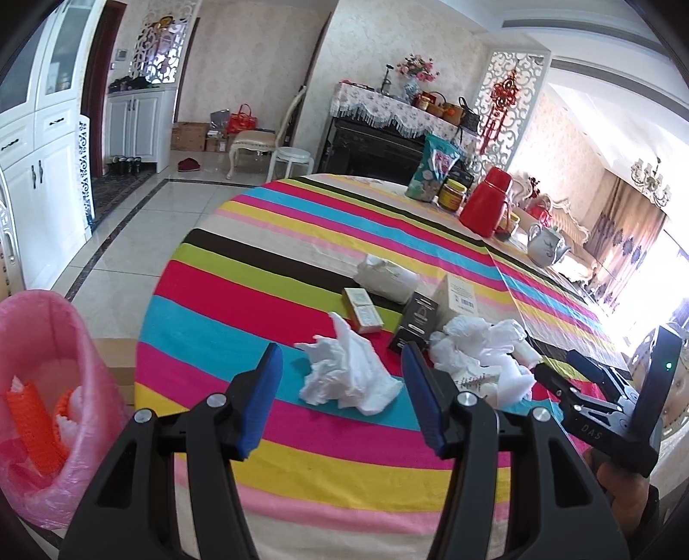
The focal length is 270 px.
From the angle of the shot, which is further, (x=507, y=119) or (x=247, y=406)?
(x=507, y=119)

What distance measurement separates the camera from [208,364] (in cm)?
22.4

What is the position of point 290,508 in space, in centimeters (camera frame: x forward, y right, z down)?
(14.5, -4.1, 17.1)

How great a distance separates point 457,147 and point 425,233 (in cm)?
234.3

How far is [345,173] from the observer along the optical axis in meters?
2.376

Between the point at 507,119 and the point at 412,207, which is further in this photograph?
the point at 507,119

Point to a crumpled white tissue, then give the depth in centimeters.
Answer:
(349, 370), 21.2 centimeters

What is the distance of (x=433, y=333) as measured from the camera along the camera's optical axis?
30.6 centimetres

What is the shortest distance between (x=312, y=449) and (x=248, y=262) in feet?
0.851

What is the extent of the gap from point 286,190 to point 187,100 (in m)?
3.893

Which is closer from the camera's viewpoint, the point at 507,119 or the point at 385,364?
the point at 385,364

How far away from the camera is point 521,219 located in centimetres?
291.8

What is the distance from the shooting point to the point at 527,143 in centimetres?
270.3

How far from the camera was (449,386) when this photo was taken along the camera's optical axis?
0.290ft

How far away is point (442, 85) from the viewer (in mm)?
2131

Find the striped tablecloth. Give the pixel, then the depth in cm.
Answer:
(258,275), 34.3 cm

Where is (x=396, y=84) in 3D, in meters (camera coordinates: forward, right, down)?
(2.085, 0.539, -2.001)

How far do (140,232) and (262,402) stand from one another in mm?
1982

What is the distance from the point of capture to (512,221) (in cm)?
80.2

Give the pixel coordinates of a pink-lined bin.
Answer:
(39,388)
